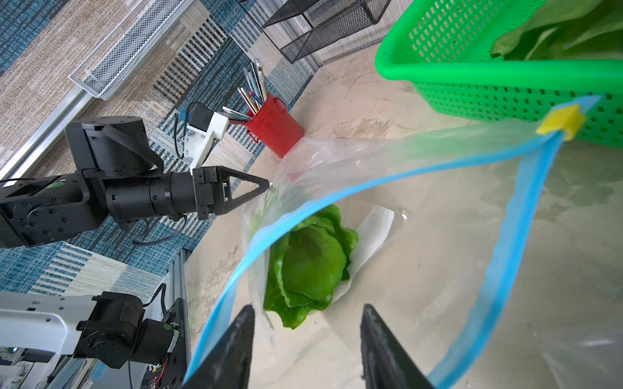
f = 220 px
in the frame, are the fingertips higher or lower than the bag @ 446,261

lower

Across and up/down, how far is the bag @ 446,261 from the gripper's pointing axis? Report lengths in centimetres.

right: 12.1 cm, down: 4.9 cm

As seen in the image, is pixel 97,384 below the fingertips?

yes

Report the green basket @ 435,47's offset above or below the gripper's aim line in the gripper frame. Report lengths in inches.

up: 4.6 in

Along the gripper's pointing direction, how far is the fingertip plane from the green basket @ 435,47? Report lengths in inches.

10.4 in

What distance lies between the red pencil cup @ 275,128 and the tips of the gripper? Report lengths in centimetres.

43.9 cm

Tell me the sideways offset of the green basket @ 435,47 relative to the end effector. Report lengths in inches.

right: 6.3 in

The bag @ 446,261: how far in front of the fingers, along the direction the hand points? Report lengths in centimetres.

8.6 cm

